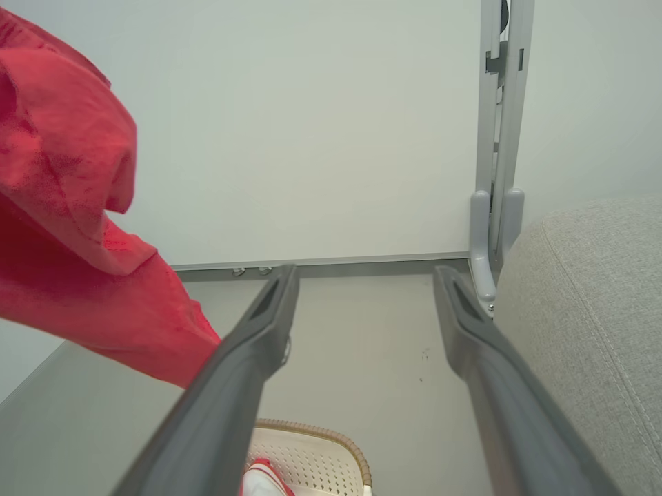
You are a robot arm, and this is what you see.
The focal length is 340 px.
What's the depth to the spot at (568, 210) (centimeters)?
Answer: approx. 41.7 cm
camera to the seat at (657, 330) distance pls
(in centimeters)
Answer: approx. 24.2 cm
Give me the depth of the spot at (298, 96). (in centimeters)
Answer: approx. 67.9 cm
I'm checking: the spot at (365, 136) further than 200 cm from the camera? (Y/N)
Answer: N
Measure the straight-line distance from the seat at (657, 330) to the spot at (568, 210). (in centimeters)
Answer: approx. 21.5 cm
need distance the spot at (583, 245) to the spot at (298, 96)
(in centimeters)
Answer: approx. 56.1 cm
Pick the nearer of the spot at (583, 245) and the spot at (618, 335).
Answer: the spot at (618, 335)
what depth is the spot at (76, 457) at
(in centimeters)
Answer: approx. 65.9 cm
